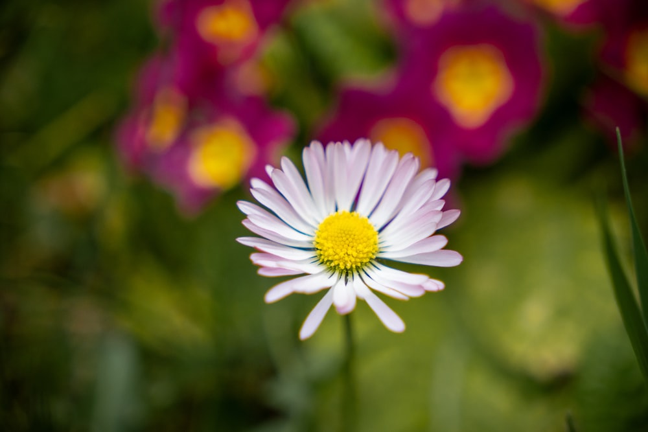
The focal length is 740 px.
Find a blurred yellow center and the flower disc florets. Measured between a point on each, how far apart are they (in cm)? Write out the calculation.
Blurred yellow center: at (472, 83), depth ≈ 15.7 cm
Flower disc florets: at (345, 241), depth ≈ 8.2 cm
Difference in the image plane ≈ 4.3 cm
Depth difference = 15.7 - 8.2 = 7.5 cm
Straight-line distance = √(difference in the image plane² + depth difference²) = √(4.3² + 7.5²) = 8.6 cm
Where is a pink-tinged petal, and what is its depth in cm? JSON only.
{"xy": [276, 248], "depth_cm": 8.0}
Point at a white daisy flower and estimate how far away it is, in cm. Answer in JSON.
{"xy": [349, 228], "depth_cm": 8.3}
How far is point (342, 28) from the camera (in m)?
0.156
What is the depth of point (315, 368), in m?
0.127
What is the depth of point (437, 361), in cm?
12.8
